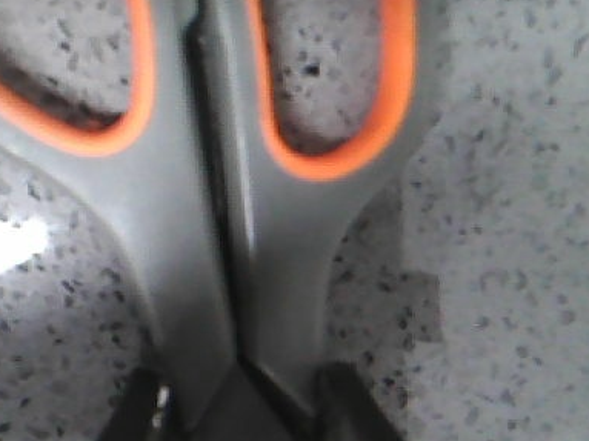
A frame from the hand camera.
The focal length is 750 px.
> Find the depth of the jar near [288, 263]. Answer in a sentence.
I can't spot any jar.
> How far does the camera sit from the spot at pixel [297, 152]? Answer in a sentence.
The distance between the camera and the spot at pixel [297, 152] comes out to 0.118 m.
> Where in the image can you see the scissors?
[196, 174]
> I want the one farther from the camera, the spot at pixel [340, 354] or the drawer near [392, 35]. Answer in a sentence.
This photo doesn't show any drawer.
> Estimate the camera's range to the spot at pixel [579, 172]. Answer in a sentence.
The distance between the camera and the spot at pixel [579, 172] comes out to 0.133 m.
